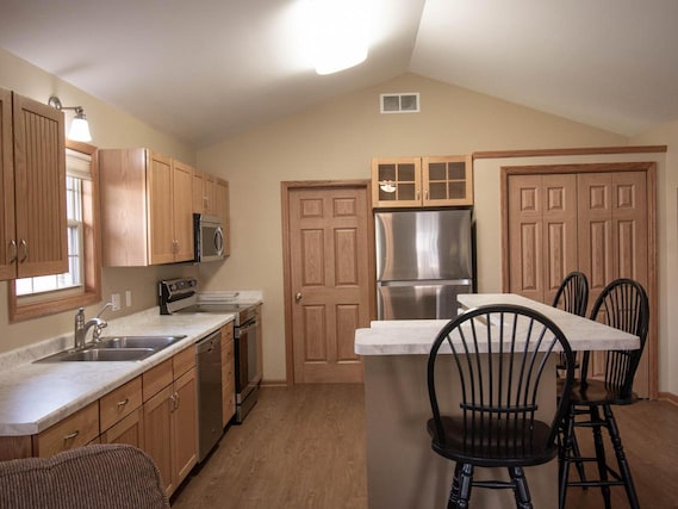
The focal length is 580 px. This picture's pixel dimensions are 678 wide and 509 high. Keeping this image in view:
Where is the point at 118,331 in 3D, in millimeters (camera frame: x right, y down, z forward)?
(-1401, 492, 3654)

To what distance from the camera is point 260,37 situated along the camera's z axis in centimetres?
345

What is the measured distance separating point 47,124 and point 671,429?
436cm

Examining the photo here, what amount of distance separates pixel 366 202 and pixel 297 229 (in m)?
0.72

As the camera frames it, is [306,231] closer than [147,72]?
No

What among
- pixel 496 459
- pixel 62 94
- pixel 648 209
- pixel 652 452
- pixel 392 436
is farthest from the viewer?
pixel 648 209

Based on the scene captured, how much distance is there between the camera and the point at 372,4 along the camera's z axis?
358 centimetres

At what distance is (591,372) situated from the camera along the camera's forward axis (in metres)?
4.92

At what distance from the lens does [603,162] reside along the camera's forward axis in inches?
191

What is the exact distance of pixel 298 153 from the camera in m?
5.58

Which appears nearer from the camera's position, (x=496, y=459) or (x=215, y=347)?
(x=496, y=459)

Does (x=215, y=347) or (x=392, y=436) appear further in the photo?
(x=215, y=347)

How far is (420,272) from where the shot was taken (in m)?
4.89

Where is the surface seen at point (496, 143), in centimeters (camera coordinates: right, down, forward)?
(148, -104, 544)

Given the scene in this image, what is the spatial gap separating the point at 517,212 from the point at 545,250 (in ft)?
1.29

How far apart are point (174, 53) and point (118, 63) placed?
1.01 ft

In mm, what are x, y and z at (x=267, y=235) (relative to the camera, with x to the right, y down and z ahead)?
(-696, -185, 5601)

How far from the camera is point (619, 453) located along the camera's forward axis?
2.51 meters

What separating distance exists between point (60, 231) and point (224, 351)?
1.87 m

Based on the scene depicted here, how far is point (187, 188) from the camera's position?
168 inches

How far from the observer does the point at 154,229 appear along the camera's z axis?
356 cm

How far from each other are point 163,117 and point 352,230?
2108 millimetres

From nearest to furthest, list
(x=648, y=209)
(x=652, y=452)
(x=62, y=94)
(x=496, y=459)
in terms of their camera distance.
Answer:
(x=496, y=459)
(x=62, y=94)
(x=652, y=452)
(x=648, y=209)
